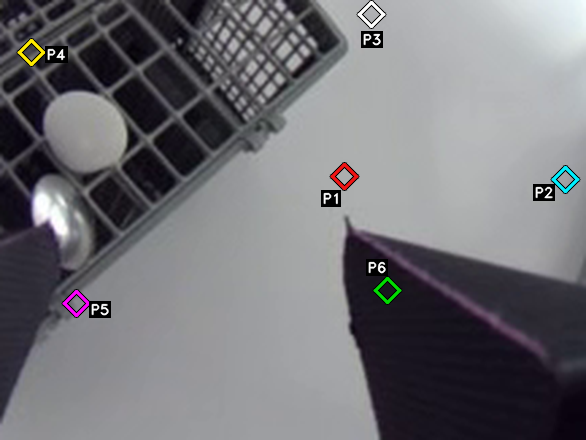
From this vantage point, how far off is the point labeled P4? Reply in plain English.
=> Maybe 192 mm.
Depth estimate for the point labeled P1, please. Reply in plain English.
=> Estimated at 369 mm.
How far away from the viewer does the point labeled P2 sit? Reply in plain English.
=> Roughly 445 mm.
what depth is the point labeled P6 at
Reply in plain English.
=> Approximately 89 mm.
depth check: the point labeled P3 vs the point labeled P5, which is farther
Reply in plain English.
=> That's the point labeled P3.
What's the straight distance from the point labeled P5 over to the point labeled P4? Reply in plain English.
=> Just about 145 mm.
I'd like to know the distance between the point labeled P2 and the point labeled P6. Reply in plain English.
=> Around 410 mm, point to point.
